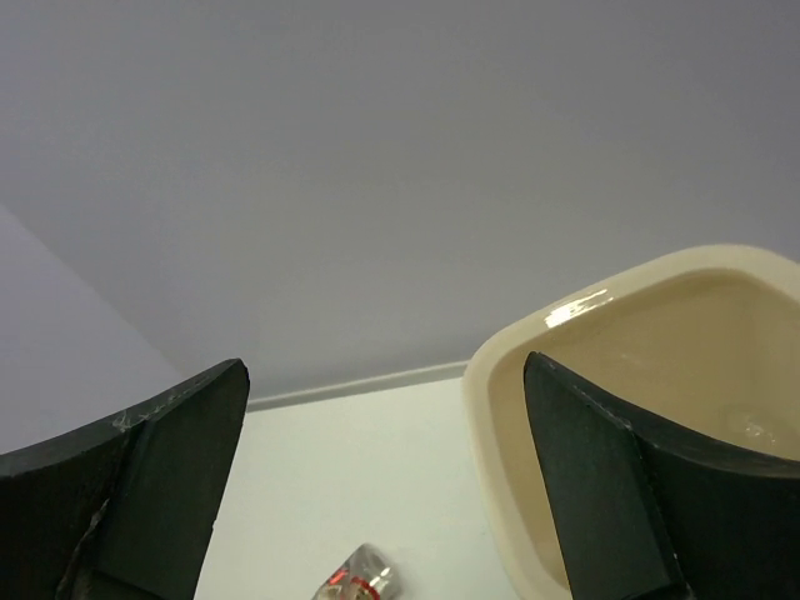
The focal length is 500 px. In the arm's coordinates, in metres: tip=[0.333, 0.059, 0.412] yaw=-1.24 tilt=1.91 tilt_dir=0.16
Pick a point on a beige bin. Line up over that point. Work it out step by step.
Beige bin: pixel (690, 334)
Where the gripper would land: (532, 590)
Gap right in the image ≈ 0.137 m
Gap up in the image ≈ 0.163 m
Image right, in the arm's axes = (cos(yaw), sin(yaw)) = (cos(-1.24), sin(-1.24)) = (0.325, -0.946)
Image up, in the arm's axes = (-sin(yaw), cos(yaw)) = (0.946, 0.325)
Move = gap right × image right + gap up × image up = 0.137 × (0.325, -0.946) + 0.163 × (0.946, 0.325) = (0.199, -0.077) m
Goal = tip + move = (0.333, 0.059) + (0.199, -0.077) = (0.532, -0.018) m
Length of the move = √(0.199² + (-0.077)²) = 0.213 m
Lined up already (within 0.02 m)? 0.213 ≥ 0.02, so no
